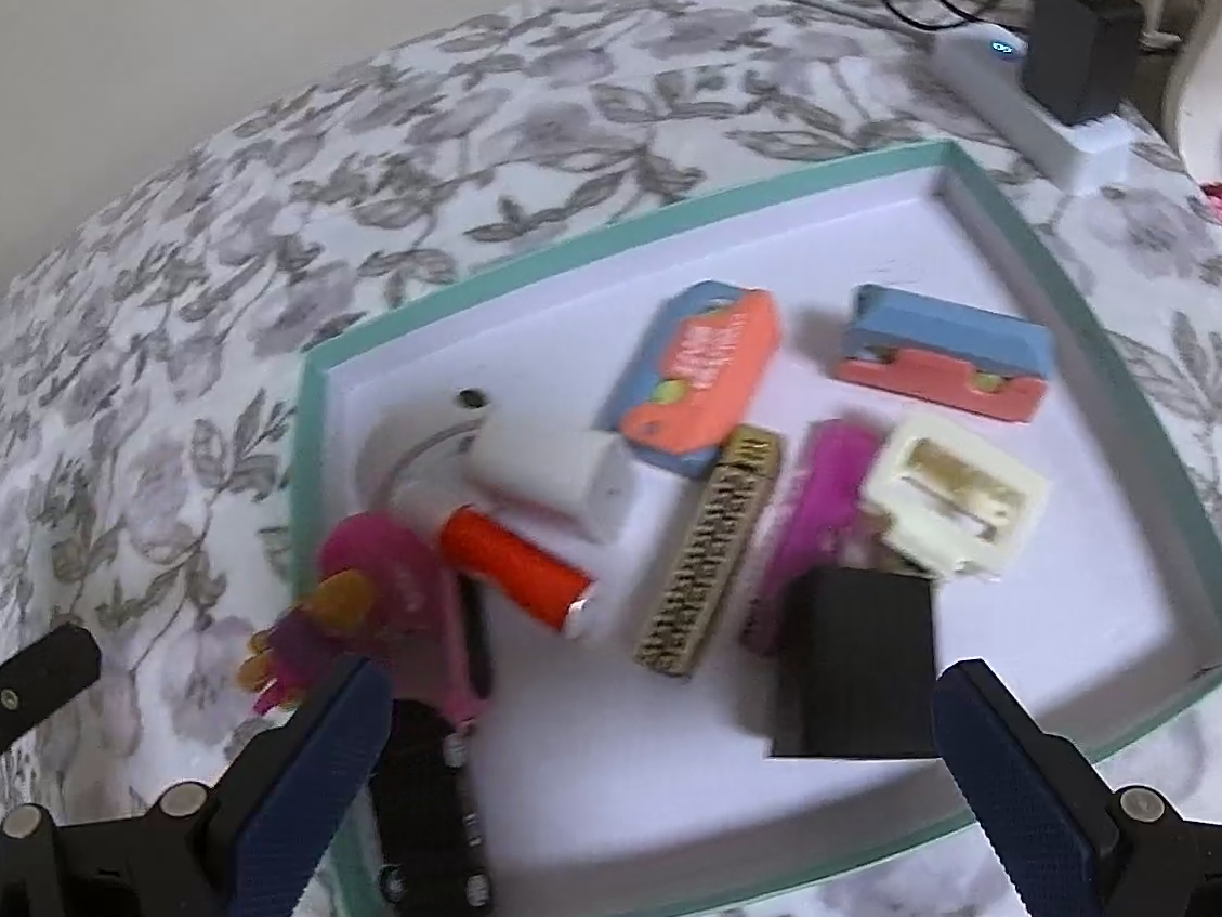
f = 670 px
Q: Suppose a straight sweep across the picture passes the black adapter near x=1078, y=50 and then the red cylinder near x=516, y=561. Does it end on the right or left side?
1. right
2. left
A: 2. left
Q: If every pixel's x were replaced by width minus x, which side would the white power strip near x=1028, y=114 land on, right or left?
1. left
2. right
A: 1. left
Q: Is the white power strip near x=1028, y=114's pixel x-coordinate less than half the image width?
1. yes
2. no
A: 2. no
Q: If the robot was trying to centre the blue-red stapler near x=943, y=355, did its aim overshoot to the left?
1. no
2. yes
A: 2. yes
Q: If sunlight bounced off a mirror at the brush near x=707, y=561 and landed on the blue-red stapler near x=943, y=355, which way in the frame would the reflected light travel, right or left?
1. left
2. right
A: 2. right
